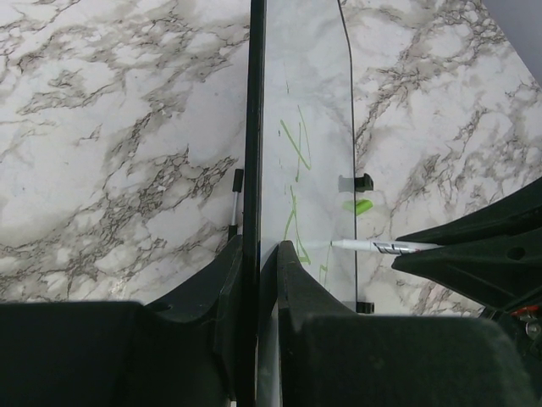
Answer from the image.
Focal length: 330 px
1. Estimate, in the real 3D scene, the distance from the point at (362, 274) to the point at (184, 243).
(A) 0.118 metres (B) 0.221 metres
B
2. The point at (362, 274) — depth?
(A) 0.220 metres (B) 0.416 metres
B
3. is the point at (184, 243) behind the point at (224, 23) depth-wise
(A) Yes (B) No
B
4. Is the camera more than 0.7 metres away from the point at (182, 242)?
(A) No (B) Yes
A
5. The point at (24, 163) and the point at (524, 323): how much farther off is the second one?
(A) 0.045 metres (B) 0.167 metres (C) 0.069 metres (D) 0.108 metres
B
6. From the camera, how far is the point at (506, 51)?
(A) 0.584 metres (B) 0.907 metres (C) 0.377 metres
A
